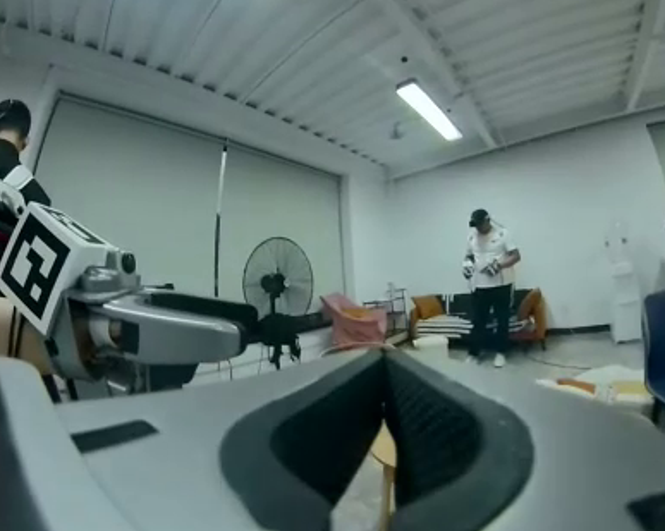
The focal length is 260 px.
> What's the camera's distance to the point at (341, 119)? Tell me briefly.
The depth is 287 cm.
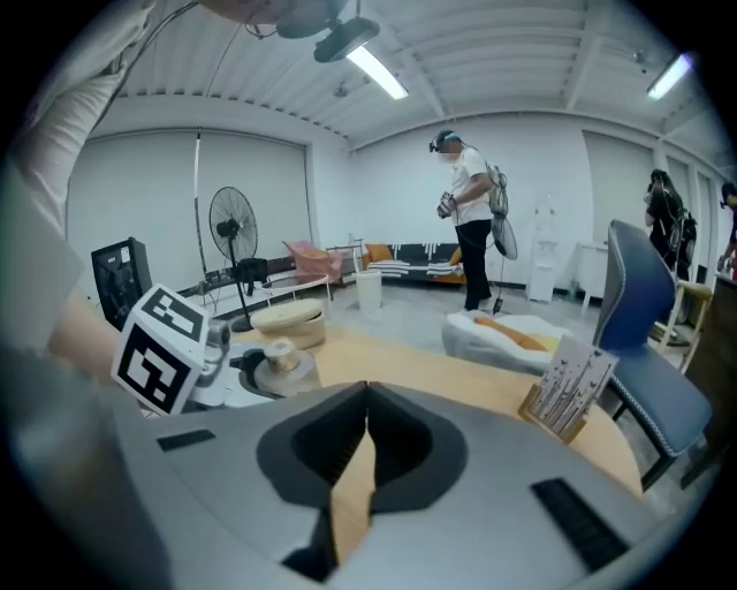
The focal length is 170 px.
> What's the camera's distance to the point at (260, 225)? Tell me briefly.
The depth is 226 cm.
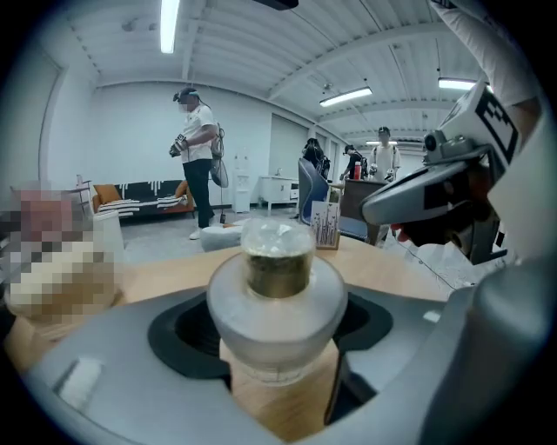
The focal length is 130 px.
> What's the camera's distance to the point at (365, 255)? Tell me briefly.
The depth is 37 cm.
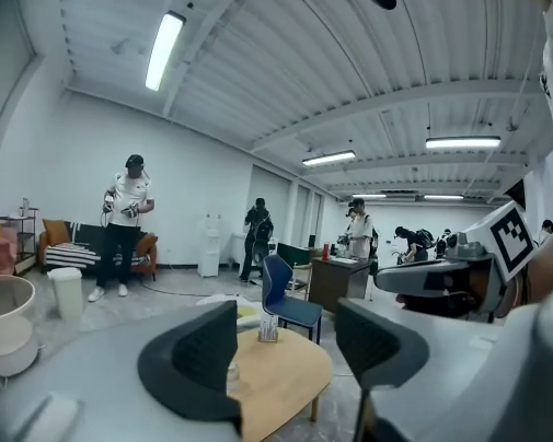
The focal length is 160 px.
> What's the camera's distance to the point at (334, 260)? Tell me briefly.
The depth is 189 cm.
